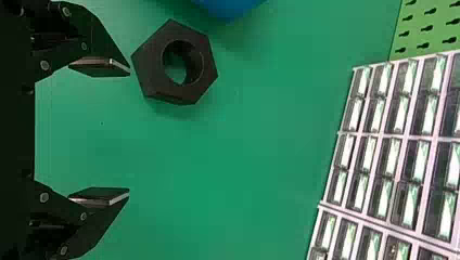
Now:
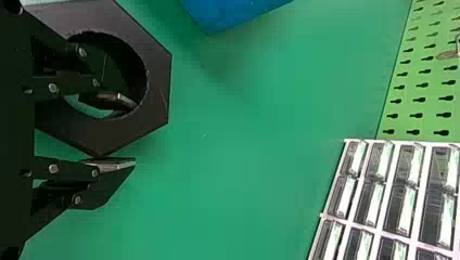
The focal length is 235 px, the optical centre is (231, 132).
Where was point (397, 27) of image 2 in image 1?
out of view
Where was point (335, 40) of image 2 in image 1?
out of view
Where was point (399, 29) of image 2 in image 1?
out of view
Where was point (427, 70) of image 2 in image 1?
out of view
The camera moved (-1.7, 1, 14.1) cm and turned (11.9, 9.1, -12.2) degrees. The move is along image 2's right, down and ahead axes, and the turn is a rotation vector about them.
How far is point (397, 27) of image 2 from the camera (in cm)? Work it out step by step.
Same point in image 1: out of view, so can't triangulate
Depth by eye ≈ 63.4 cm
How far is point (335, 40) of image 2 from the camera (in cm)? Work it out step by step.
Same point in image 1: out of view, so can't triangulate
Depth by eye ≈ 39.7 cm
